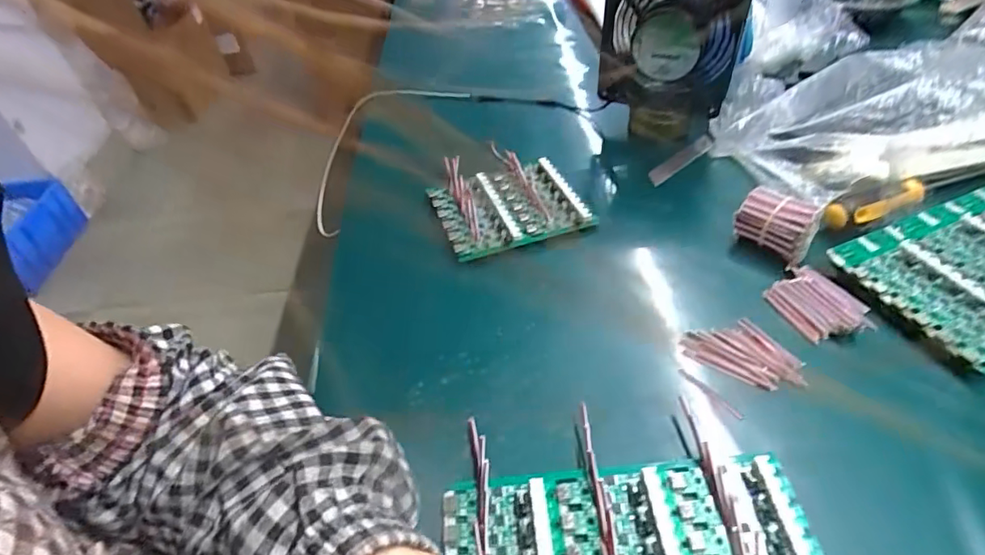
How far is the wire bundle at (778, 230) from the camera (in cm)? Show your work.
Opposite edges: (741, 204), (813, 239)
Real size ≈ 6.2 cm
Size in pixels = √((813 − 741)² + (239 − 204)²) = 80 px
Focal length ≈ 540 px
Depth = focal length × real size / size in pixels = 540 × 6.2 / 80 = 41.9 cm
